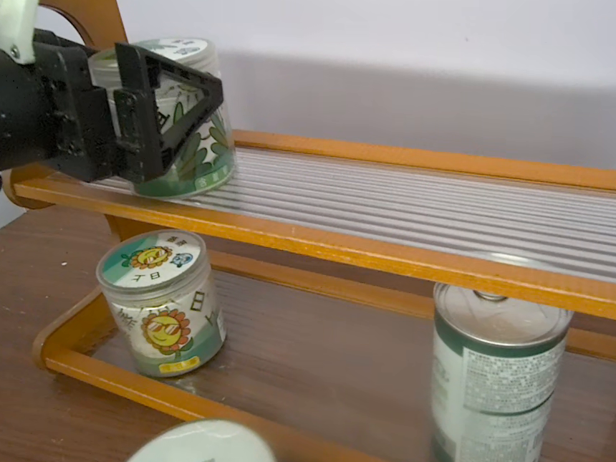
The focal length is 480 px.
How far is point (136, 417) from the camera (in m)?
0.39
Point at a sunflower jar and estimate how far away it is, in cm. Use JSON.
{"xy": [153, 273], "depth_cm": 36.7}
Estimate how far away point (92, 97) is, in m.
0.26
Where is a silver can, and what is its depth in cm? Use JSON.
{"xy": [497, 339], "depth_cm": 25.1}
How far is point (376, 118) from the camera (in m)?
0.55
